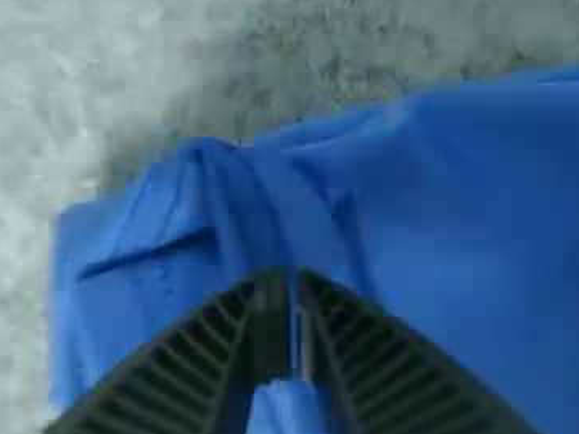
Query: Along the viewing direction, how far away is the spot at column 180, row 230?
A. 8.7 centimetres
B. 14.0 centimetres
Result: B
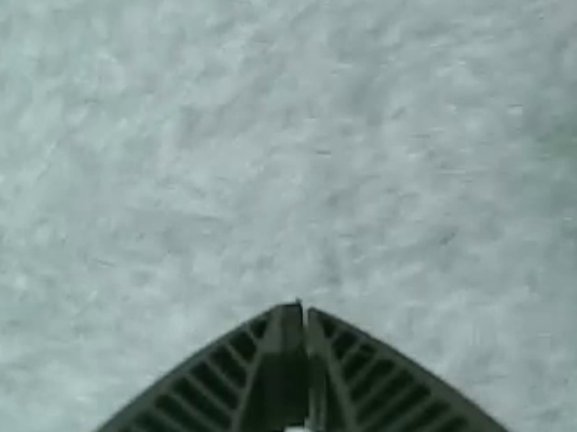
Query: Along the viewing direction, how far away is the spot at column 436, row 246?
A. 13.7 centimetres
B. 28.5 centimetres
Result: B
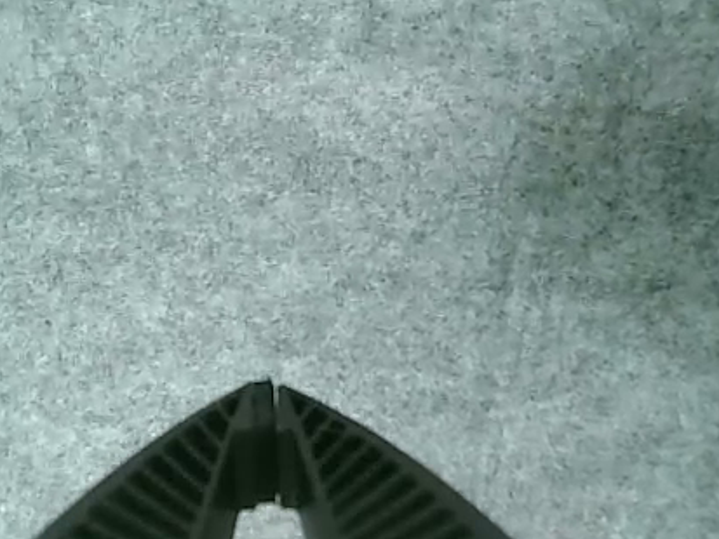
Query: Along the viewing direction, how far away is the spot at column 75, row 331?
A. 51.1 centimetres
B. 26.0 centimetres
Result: B
